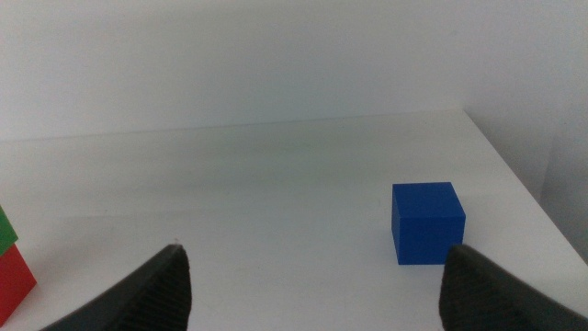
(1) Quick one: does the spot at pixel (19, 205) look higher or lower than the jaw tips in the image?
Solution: higher
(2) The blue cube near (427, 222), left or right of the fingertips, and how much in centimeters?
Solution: 9.9 cm right
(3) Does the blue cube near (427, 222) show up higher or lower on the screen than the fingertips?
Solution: higher
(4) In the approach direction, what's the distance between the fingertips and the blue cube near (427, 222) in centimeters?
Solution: 19.2 cm
